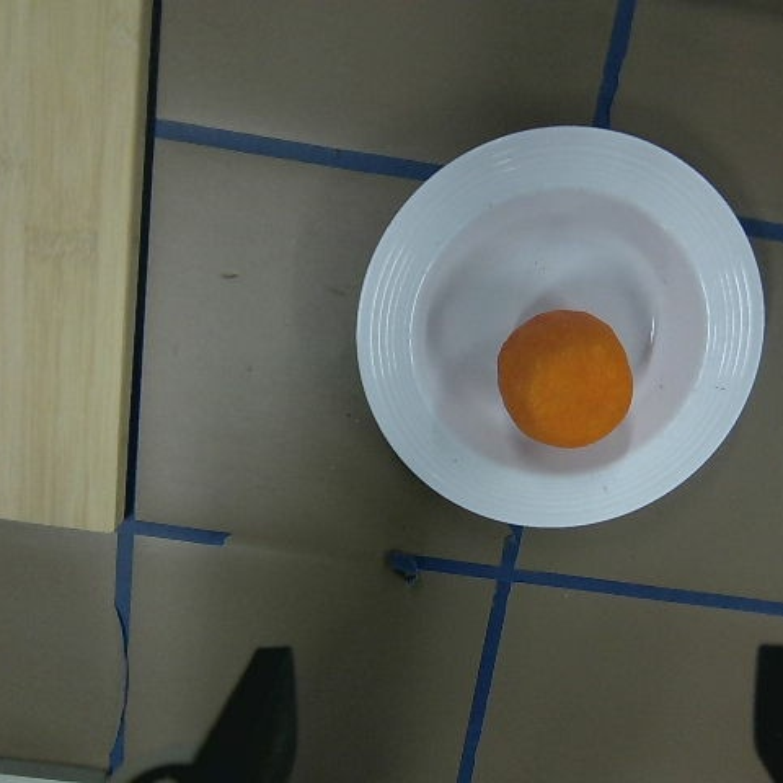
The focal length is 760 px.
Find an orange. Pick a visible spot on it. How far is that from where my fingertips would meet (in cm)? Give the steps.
Where the fingertips would meet: at (518, 665), depth: about 16.0 cm
Orange: at (565, 376), depth: about 37.8 cm
Ahead = object depth - fingertip depth = 37.8 - 16.0 = 21.8 cm
Right of the fingertips: about 4.0 cm
Down from the fingertips: about -6.7 cm
Distance = sqrt(ahead^2 + right^2 + down^2) = sqrt(21.8^2 + 4.0^2 + (-6.7)^2) = 23.2 cm
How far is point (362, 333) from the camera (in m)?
0.408
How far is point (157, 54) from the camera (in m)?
0.394
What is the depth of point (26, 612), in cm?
48.5
